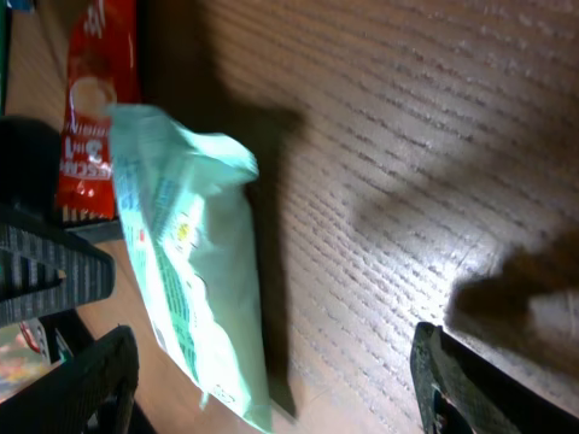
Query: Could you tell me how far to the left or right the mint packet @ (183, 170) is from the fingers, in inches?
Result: left by 1.0
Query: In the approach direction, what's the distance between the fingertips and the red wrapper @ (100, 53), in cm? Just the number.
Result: 9.8
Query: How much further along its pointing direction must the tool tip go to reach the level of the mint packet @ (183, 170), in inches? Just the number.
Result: 1.8
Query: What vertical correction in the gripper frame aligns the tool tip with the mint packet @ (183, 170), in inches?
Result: up by 1.3
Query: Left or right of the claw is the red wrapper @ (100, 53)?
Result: left
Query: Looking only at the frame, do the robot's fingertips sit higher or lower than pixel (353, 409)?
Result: higher
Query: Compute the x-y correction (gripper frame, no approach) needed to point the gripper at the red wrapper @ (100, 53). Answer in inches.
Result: left by 2.7 / up by 2.6
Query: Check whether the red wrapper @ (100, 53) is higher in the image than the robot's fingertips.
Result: yes
